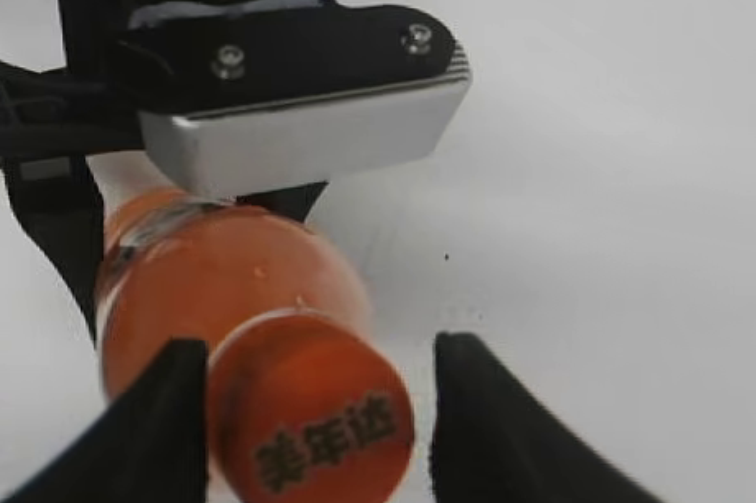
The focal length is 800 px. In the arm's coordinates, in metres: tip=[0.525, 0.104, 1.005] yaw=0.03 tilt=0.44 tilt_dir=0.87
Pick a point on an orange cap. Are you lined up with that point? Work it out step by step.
Orange cap: pixel (316, 441)
Going straight down, the gripper lands at: (326, 400)
Error right in the picture: about -0.003 m
Error up in the picture: about -0.004 m
Picture right, in the arm's axes = (cos(yaw), sin(yaw)) = (cos(0.03), sin(0.03)) = (1.000, 0.030)
Picture up, in the arm's axes = (-sin(yaw), cos(yaw)) = (-0.030, 1.000)
Move = error right * picture right + error up * picture up = -0.003 * (1.000, 0.030) + (-0.004) * (-0.030, 1.000) = (-0.003, -0.004) m
Target = tip + move = (0.525, 0.104) + (-0.003, -0.004) = (0.522, 0.100) m
Length of the move = sqrt((-0.003)^2 + (-0.004)^2) = 0.005 m
Lined up (within 0.02 m)? 0.005 < 0.02, so yes
